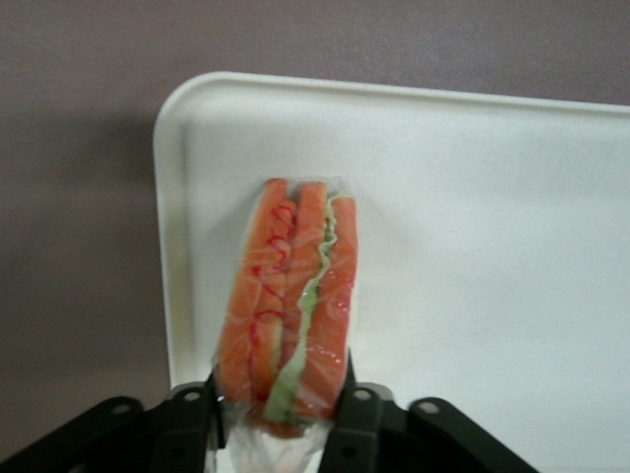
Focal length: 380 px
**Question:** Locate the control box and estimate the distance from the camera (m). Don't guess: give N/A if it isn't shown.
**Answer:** N/A

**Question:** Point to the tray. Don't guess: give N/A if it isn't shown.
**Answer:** (473,246)

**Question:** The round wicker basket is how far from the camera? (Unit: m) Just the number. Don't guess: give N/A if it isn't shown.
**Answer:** N/A

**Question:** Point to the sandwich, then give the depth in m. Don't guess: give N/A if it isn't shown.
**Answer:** (289,305), 0.130 m

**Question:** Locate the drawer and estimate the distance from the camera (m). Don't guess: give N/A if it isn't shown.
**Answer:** N/A

